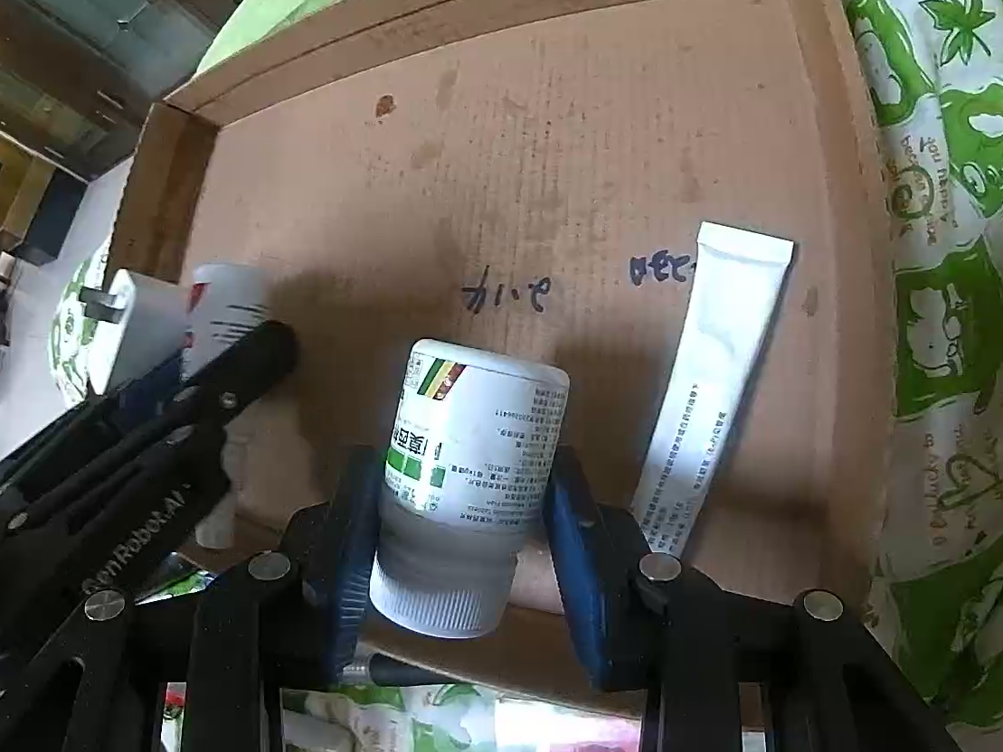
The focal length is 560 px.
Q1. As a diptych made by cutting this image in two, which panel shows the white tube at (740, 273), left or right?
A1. right

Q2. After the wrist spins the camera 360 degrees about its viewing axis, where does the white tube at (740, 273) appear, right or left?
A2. right

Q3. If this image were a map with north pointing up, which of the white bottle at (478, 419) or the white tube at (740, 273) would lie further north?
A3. the white tube

